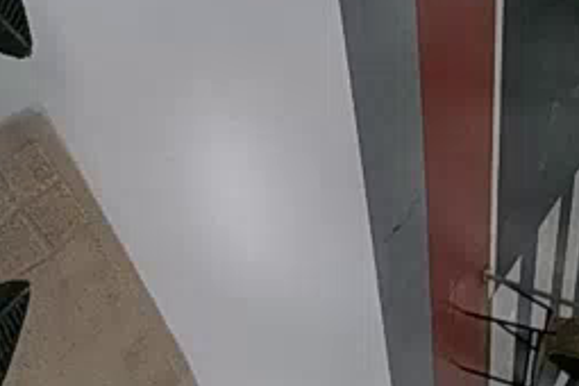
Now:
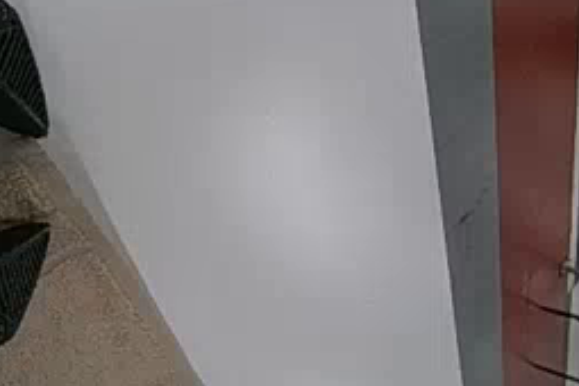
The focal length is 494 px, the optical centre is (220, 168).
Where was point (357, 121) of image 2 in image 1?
[296, 130]
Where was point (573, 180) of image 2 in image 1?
[491, 194]
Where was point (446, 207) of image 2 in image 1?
[379, 219]
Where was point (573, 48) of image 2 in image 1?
[488, 75]
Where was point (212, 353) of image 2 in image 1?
[181, 314]
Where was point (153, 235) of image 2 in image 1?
[139, 214]
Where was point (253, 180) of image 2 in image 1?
[215, 174]
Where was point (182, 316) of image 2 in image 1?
[159, 282]
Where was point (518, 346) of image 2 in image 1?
[446, 349]
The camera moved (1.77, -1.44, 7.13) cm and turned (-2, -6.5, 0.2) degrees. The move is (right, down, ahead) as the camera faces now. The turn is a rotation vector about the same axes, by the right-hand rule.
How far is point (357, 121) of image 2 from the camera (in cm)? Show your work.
In image 1: (296, 130)
Lens distortion: small
Without the rotation = (296, 130) rotated by (2, 6.5, -0.2) degrees = (355, 111)
Shift in y = 111 − 121 = -10 px
Pixels from centre = 111 − 168 = -57 px
Depth = (focal length × move down − pixels from centre × move ahead) / shift = (494 × (-1.44) − (-57) × 7.13) / (-10) = (-711.36 − (-406.41)) / (-10) = -304.95 / (-10) = 30.5 cm
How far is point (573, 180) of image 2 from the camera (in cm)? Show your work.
In image 1: (491, 194)
Lens distortion: small
Without the rotation = (491, 194) rotated by (2, 6.5, -0.2) degrees = (569, 177)
Shift in x = 569 − 573 = -4 px, too small to triangulate
Estimated depth ≈ 283.3 cm
